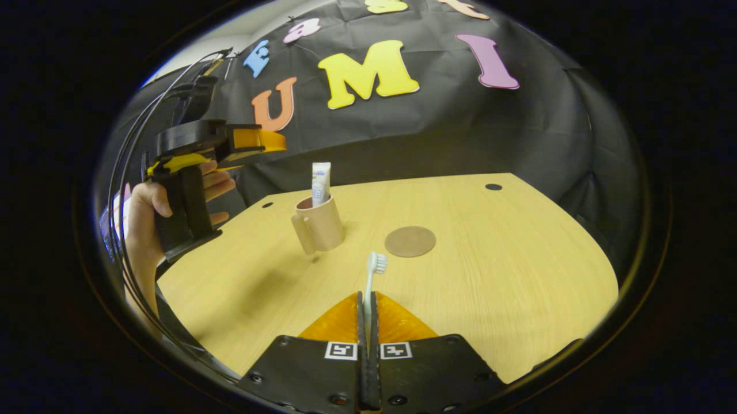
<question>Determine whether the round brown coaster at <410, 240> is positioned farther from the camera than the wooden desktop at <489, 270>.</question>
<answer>Yep</answer>
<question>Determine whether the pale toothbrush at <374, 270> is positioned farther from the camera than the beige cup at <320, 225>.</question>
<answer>Nope</answer>
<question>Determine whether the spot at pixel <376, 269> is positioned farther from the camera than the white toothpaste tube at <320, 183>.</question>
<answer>Nope</answer>
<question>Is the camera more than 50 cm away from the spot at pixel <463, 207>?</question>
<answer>Nope</answer>
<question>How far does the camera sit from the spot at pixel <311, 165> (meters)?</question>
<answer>Roughly 0.766 m</answer>
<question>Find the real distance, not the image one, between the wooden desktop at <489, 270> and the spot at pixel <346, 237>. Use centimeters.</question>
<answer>Roughly 26.3 cm</answer>
